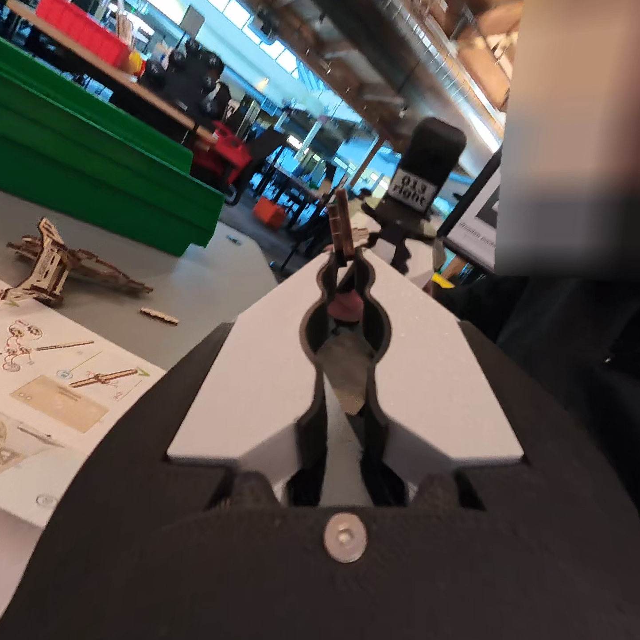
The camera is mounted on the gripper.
> What is the distance between the surface at 506,374 and the loose wooden stick seen at 159,316, measured point to point in centimetres? Roughly is fine. Answer in JSON.
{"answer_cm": 32}
> Between the surface at 168,299 and the surface at 506,374, which is further from where the shot was taken? Answer in JSON.
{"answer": "surface at 168,299"}
> Say which is nearer to the lens: the loose wooden stick seen at 159,316 or the surface at 343,545. Answer in JSON.
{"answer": "surface at 343,545"}
> Roughly how much farther back than the surface at 379,339 is the surface at 575,403 in centimetres? Roughly is fine. Answer in JSON.
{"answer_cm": 18}
> Determine whether the surface at 114,6 is positioned at a distance of less than 200 centimetres from the camera. Answer in JSON.
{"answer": false}
> How far off is the surface at 379,339 from the surface at 343,545 in centimetres? Roughly is fine. Answer in JSON.
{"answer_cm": 5}
> Tell me the distance from the camera to the surface at 216,361. In centimetres, please. Roughly is fine. Answer in JSON.
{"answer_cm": 9}
> How far apart are the surface at 216,361 and the surface at 168,299 in real space, point to point in centimetres? Roughly is fine. Answer in JSON.
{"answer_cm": 32}
